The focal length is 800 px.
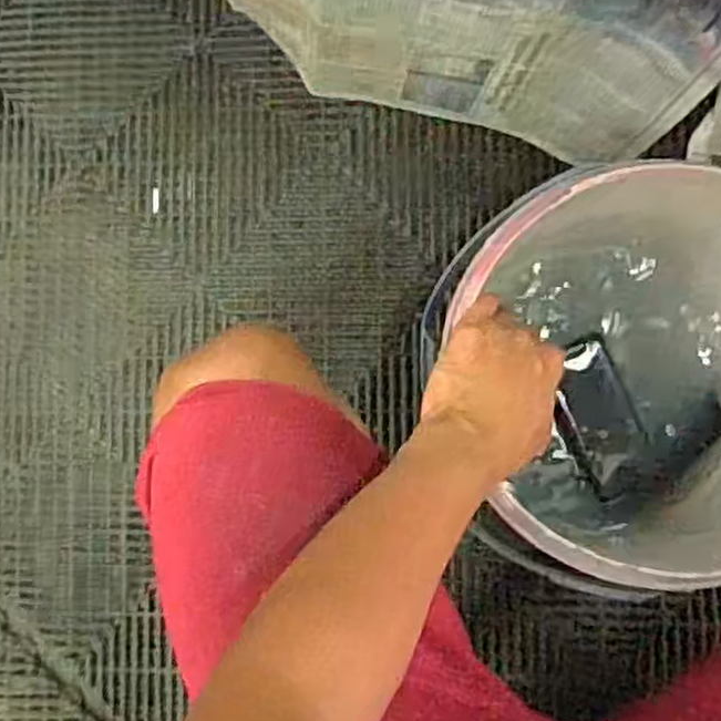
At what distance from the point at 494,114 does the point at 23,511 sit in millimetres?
637

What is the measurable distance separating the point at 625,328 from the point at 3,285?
2.169 feet

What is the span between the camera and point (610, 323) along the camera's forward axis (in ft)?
2.50

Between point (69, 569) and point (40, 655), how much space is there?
0.10 m

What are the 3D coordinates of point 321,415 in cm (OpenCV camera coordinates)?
(-2.9, 3.8, 53.8)

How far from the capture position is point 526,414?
0.56 m

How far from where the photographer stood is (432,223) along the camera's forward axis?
914mm

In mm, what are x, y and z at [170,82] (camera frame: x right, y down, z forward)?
(-225, -322, 917)

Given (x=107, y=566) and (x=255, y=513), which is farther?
(x=107, y=566)

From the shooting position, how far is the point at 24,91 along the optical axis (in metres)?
0.91

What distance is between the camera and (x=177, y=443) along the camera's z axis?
1.782 feet

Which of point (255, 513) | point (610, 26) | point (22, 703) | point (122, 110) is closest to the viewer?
point (255, 513)

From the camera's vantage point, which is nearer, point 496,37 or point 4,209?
point 496,37

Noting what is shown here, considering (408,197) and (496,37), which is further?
(408,197)

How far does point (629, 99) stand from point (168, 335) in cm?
51.4

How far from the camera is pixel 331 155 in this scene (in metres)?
0.92

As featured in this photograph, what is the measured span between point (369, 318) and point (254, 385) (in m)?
0.39

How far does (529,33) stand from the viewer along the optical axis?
1.974ft

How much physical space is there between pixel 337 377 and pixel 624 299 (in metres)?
0.30

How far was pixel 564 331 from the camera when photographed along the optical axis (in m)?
0.77

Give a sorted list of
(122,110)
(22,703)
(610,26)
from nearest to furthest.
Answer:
(610,26) → (22,703) → (122,110)

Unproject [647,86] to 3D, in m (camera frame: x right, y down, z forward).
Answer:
(0.198, -0.193, 0.607)

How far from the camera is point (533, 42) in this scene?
616 millimetres
